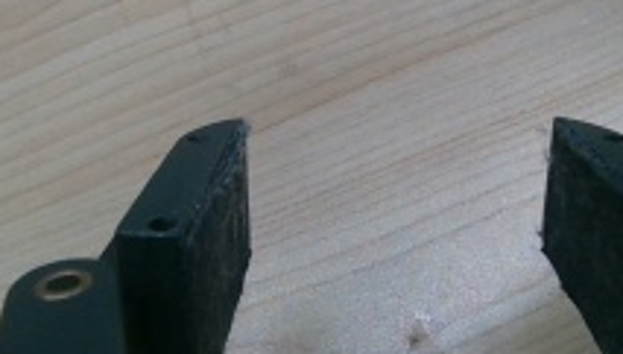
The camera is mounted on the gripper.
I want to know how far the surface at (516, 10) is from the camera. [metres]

It's about 0.181 metres away.

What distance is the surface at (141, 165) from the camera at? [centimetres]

Depth: 16.9 centimetres.

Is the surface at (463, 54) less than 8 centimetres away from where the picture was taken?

no

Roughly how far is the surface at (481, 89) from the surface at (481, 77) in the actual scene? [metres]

It's about 0.004 metres.

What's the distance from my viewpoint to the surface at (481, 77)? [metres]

Its depth is about 0.171 metres.

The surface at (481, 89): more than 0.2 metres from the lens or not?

no

